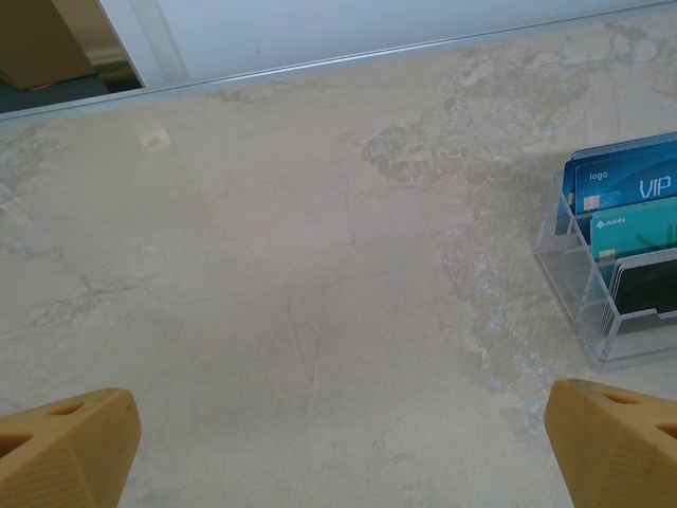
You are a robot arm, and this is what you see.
Query: I need to line up with the card holder seen at (642,336). How far sideways in centimetres? Answer in JSON. Use signs: + is right.
Result: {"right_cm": 20.0}
Query: How much does the wrist need to advance for the fingertips to be even with the card holder seen at (642,336) in centimetres? Answer in JSON.
Result: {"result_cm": 14.8}
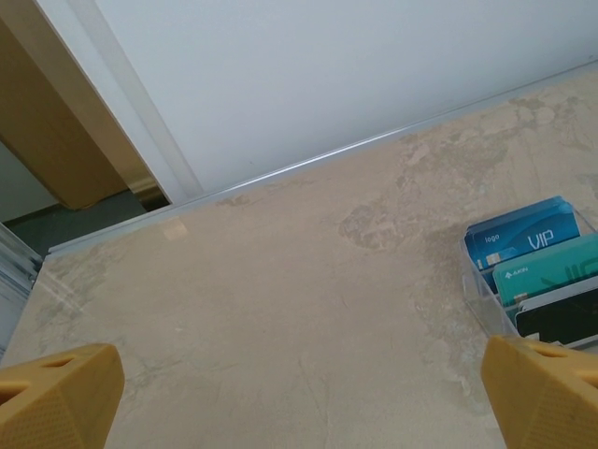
Query: I need to line up with the teal credit card seen at (545,270). How far sideways in centimetres? Answer in JSON. Positive means right.
Result: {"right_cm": 19.7}
Query: How much does the wrist need to advance for the fingertips to be even with the blue credit card seen at (545,224) in centimetres? Answer in JSON.
Result: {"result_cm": 20.5}
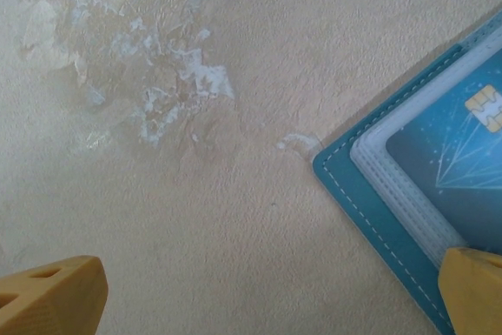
Query: I need to line up with the thin credit card seen at (473,150). How far sideways in centimetres? Answer in JSON. Use signs: + is right.
Result: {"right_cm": 5.7}
Query: How much does the wrist need to advance for the fingertips to be even with the thin credit card seen at (473,150) in centimetres? Answer in JSON.
Result: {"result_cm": 1.4}
